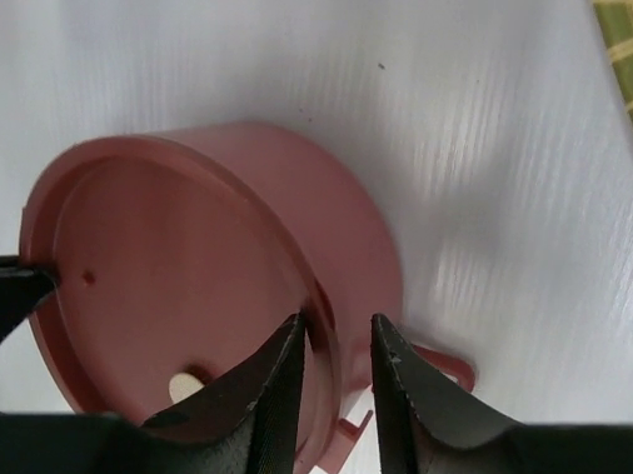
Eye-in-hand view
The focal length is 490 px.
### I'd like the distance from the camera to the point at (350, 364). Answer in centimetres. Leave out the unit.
16

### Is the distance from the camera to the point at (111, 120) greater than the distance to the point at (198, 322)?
Yes.

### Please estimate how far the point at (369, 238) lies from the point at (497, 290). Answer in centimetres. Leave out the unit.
5

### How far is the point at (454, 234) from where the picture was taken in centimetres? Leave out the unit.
19

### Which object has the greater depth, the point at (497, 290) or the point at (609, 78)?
point at (497, 290)

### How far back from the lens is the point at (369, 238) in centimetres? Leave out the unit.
18

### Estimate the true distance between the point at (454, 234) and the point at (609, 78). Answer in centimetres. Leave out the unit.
7

